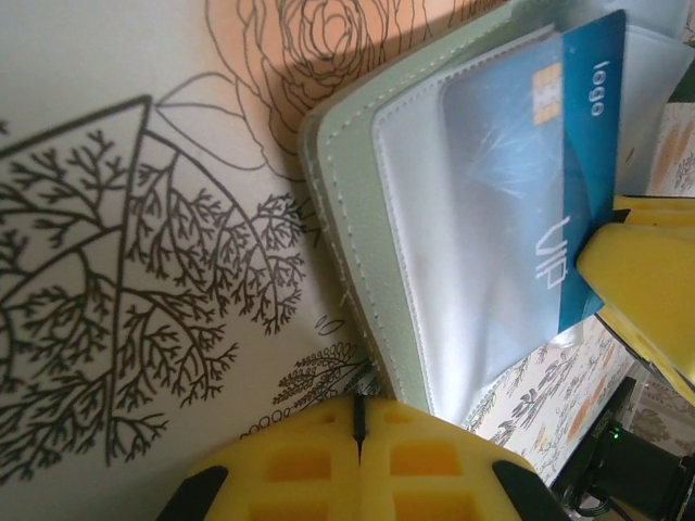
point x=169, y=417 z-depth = 6.2 centimetres
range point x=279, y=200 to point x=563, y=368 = 22.2 centimetres
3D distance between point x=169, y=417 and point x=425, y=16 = 7.6 centimetres
